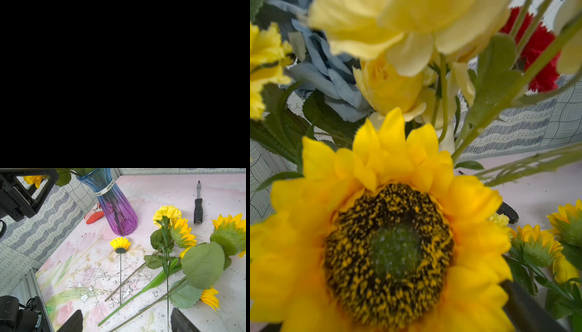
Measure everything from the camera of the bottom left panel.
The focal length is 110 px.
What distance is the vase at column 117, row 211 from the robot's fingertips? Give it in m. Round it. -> Around 0.30 metres.
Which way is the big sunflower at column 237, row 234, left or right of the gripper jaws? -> Right.
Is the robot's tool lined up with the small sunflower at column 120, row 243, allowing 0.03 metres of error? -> No.
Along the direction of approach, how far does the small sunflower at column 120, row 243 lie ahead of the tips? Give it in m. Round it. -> Around 0.27 metres.
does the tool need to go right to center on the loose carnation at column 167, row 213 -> Yes.
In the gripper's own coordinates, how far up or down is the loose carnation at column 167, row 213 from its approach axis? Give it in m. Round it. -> Up: 0.04 metres.
